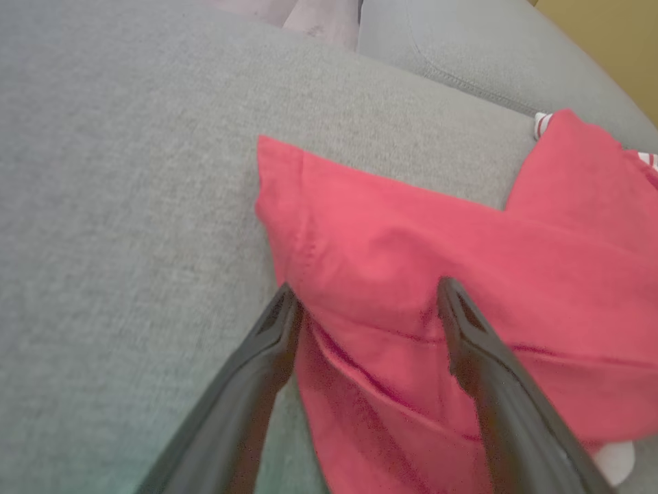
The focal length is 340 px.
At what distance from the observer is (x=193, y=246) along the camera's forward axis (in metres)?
0.118

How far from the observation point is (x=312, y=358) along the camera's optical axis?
0.332 ft

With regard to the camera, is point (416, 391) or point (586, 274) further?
point (586, 274)

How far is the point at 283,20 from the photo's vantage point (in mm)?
1269

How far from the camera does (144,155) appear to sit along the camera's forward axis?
0.455 feet

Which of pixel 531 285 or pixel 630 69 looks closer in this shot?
pixel 531 285

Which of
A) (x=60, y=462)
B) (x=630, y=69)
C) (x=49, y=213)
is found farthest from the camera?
(x=630, y=69)

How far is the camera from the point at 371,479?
0.278 ft

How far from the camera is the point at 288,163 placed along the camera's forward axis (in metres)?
0.139

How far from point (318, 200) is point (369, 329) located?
5.4cm

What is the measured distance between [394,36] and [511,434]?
2.098 feet

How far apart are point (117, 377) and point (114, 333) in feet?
0.040

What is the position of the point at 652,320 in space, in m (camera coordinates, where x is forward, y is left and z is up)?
(0.123, -0.138, -0.031)

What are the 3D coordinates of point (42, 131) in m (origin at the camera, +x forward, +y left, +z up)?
(0.136, 0.108, 0.044)

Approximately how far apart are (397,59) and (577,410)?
0.534 metres

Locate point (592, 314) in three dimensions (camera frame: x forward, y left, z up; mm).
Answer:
(120, -105, -27)

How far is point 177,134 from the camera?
15.1cm

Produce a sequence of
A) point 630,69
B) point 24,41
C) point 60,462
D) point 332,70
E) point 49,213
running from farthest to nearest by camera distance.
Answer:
1. point 630,69
2. point 332,70
3. point 24,41
4. point 49,213
5. point 60,462

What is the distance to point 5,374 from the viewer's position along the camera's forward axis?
8.6cm

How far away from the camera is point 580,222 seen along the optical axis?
0.511 ft

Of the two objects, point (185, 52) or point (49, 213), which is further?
point (185, 52)

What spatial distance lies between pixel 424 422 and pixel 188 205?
10.7 centimetres

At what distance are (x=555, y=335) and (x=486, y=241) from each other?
0.152 feet
